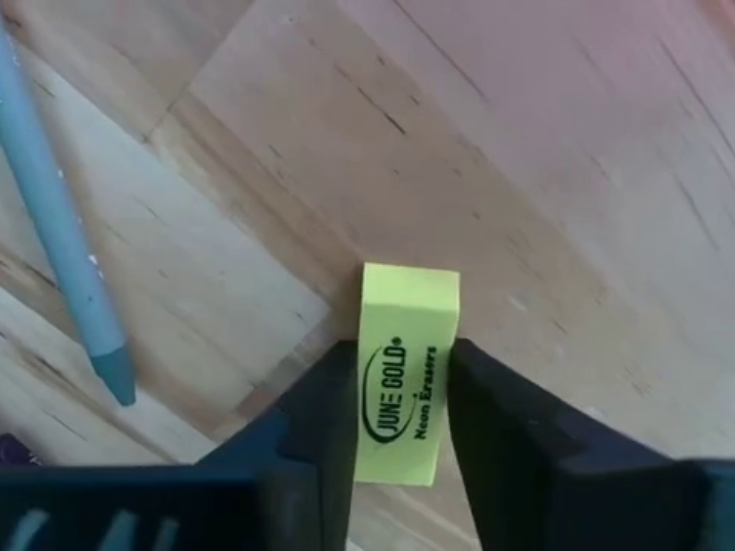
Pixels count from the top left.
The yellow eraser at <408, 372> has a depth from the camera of 4 inches.
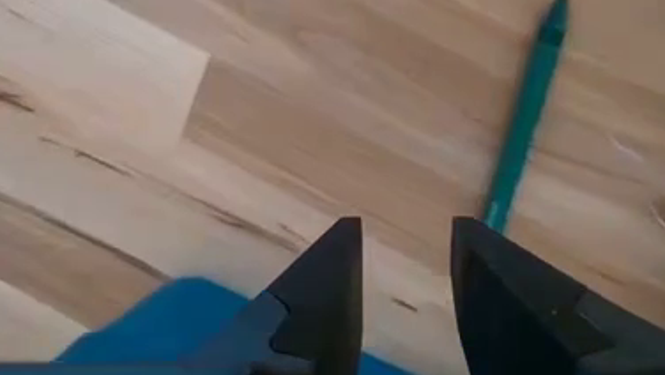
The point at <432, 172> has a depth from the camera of 7 inches.
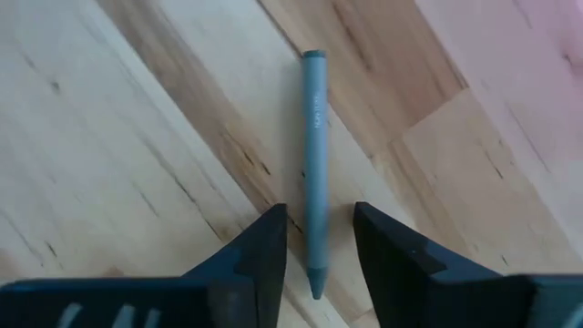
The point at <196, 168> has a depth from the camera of 4 inches.
